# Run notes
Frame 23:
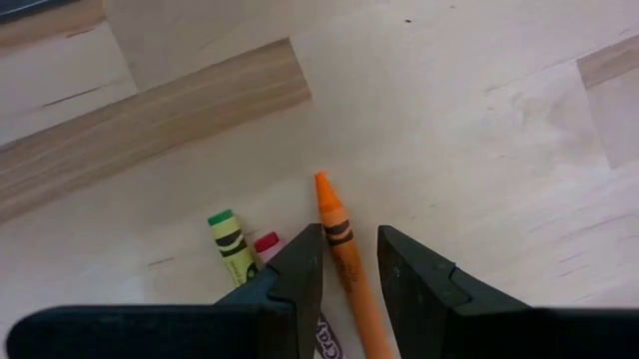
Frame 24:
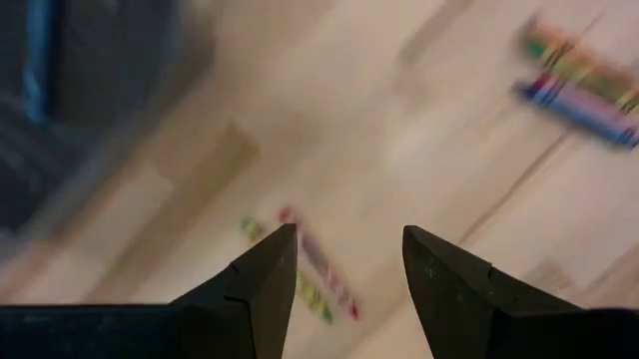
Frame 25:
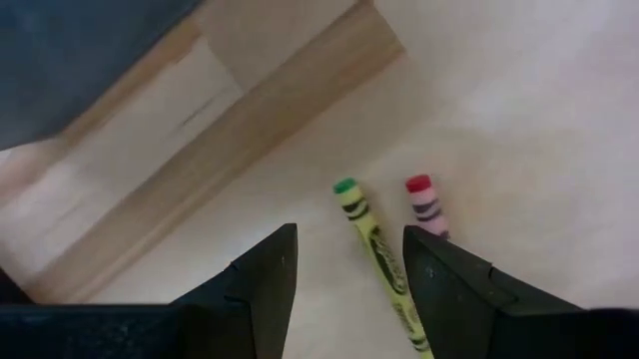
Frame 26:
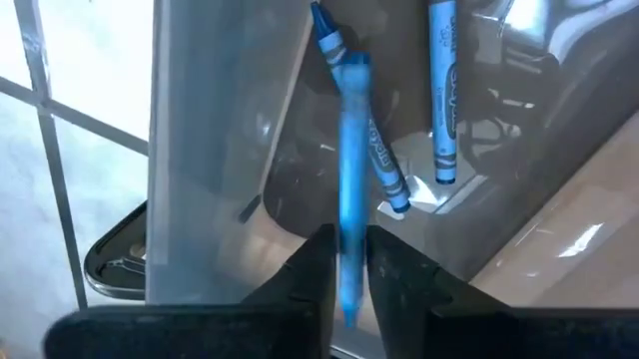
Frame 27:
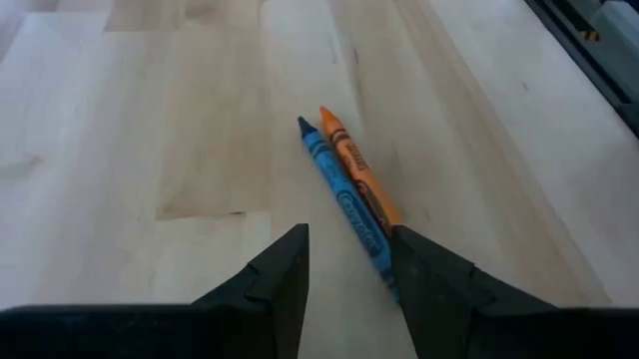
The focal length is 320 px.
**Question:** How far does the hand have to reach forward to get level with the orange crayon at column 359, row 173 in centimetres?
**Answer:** 3.0 cm or so.

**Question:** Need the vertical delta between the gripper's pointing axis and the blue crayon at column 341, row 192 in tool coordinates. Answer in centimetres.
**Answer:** I'd say 0.7 cm up.

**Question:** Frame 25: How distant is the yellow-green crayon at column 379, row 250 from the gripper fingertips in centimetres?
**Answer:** The yellow-green crayon at column 379, row 250 is 1.6 cm away.

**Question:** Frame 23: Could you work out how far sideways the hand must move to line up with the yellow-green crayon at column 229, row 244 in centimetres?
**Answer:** 4.0 cm left to line up with the yellow-green crayon at column 229, row 244.

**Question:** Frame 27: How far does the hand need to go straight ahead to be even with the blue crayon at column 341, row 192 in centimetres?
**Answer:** Around 2.4 cm to go.

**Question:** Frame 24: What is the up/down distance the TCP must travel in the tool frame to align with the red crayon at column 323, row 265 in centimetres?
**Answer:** Jog 7.1 cm down.

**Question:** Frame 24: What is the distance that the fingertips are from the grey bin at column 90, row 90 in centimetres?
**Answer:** About 17.6 cm straight-line.

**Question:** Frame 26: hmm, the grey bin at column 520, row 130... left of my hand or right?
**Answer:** Confirmed: right.

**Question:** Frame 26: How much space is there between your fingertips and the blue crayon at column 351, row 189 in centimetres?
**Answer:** 2.0 cm, roughly.

